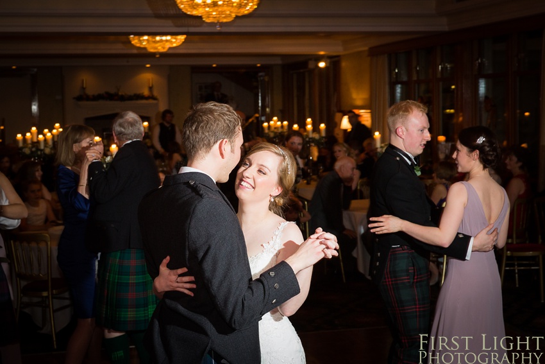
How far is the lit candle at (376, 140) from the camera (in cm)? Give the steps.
Edges: (377, 130), (377, 148)
Physical span ≈ 21.7 cm
Apparent span = 148 − 130 = 18 px
Focal length ≈ 620 px
Distance = focal length × physical span / apparent span = 620 × 21.7 / 18 = 747.4 cm
